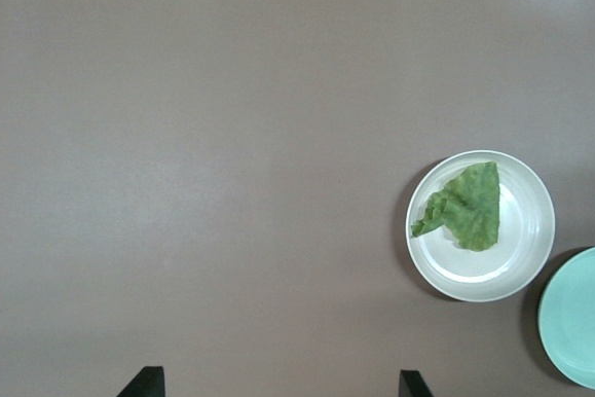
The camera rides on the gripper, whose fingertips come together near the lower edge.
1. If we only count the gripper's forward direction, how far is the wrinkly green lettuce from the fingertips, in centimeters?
About 36.4 centimeters.
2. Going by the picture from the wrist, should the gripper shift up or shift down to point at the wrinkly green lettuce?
The answer is up.
